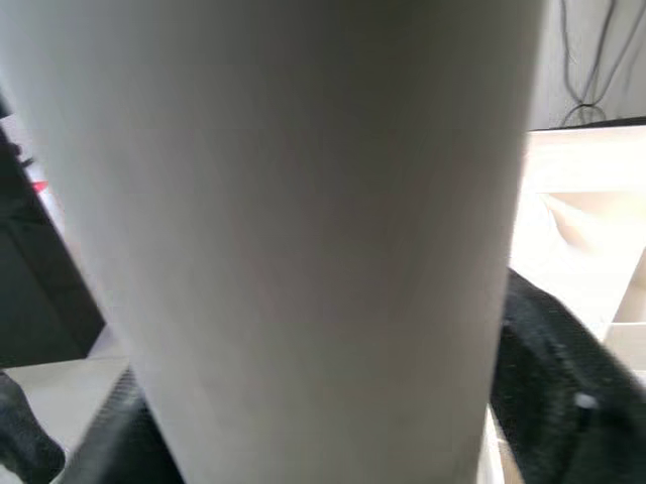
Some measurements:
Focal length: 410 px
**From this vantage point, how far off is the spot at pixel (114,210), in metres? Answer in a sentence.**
The z-distance from the camera to the spot at pixel (114,210) is 0.045 m.

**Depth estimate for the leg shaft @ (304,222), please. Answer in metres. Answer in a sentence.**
The camera sees the leg shaft @ (304,222) at a depth of 0.044 m.

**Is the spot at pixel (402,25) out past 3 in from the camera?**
No

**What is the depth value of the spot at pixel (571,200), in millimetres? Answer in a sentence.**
The spot at pixel (571,200) has a depth from the camera of 370 mm.

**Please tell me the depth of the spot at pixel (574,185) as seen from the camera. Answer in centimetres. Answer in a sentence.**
The camera sees the spot at pixel (574,185) at a depth of 39.4 cm.

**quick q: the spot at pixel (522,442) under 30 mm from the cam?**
No

